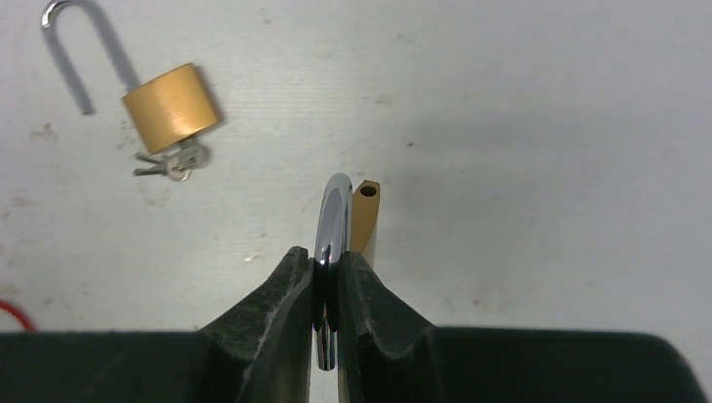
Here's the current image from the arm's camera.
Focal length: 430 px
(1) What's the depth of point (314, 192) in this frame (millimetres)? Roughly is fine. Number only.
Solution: 317
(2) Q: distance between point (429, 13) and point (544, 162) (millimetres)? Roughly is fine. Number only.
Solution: 134
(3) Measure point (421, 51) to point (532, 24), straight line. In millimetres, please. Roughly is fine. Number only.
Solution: 77
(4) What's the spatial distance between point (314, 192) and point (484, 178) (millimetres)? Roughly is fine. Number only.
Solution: 125
